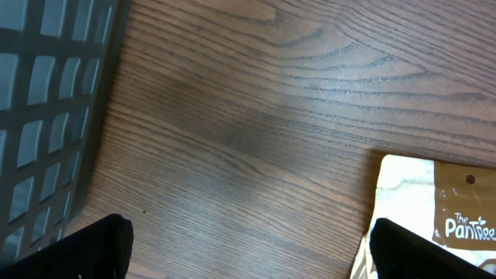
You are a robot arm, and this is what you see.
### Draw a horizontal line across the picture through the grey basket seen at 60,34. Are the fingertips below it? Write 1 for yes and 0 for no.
1

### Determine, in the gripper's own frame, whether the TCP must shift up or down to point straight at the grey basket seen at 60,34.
up

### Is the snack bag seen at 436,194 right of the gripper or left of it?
right

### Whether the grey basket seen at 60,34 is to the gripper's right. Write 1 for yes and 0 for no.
0

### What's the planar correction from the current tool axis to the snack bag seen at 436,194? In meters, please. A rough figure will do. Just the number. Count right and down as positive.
(0.16, 0.07)

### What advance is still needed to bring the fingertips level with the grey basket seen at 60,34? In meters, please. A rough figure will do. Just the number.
0.07

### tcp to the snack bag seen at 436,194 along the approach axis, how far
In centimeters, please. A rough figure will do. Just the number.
10

